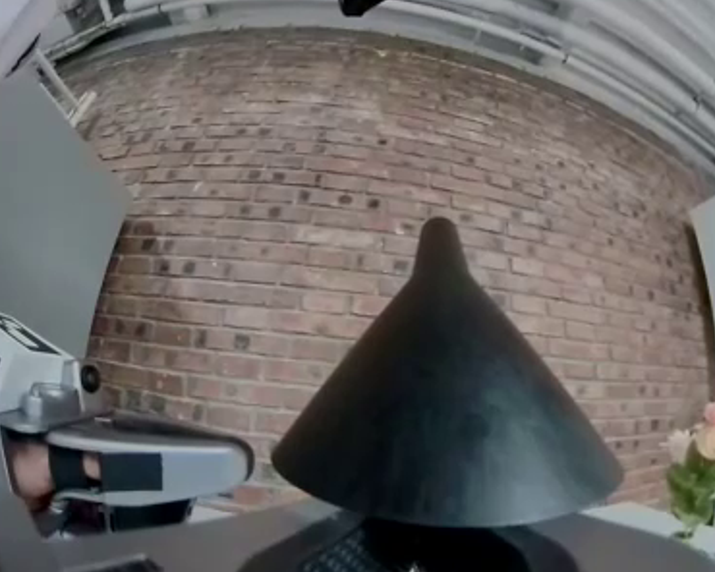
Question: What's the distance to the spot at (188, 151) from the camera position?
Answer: 897 mm

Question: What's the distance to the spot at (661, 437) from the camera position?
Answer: 565 mm

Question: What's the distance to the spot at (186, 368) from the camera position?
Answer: 674 mm

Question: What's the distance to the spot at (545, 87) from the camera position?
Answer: 1101 mm

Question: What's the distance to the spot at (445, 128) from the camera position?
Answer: 934 mm

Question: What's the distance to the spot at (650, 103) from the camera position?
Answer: 964 mm

